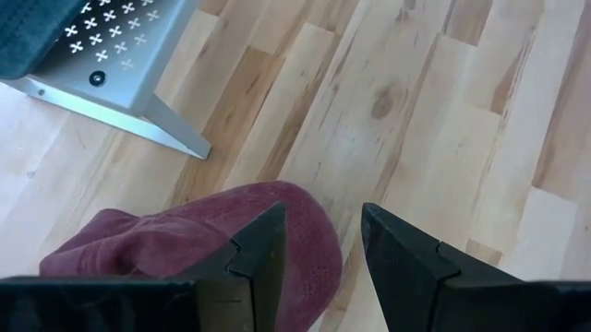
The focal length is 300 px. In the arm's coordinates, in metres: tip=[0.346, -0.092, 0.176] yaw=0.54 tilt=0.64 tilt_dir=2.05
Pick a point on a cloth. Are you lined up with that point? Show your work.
Cloth: at (150, 245)
Where the gripper would land if lowered vertically: (303, 241)
Offset right in the image ~ -0.105 m
Offset up in the image ~ -0.005 m
Image right, in the arm's axes = (cos(yaw), sin(yaw)) = (cos(0.54), sin(0.54)) = (0.858, 0.514)
Image up, in the arm's axes = (-sin(yaw), cos(yaw)) = (-0.514, 0.858)
Move = offset right * image right + offset up * image up = -0.105 * (0.858, 0.514) + (-0.005) * (-0.514, 0.858) = (-0.088, -0.058) m
Target = tip + move = (0.346, -0.092) + (-0.088, -0.058) = (0.258, -0.150) m
Length of the move = sqrt((-0.088)**2 + (-0.058)**2) = 0.105 m
Lined up (within 0.02 m)? 0.105 >= 0.02, so no
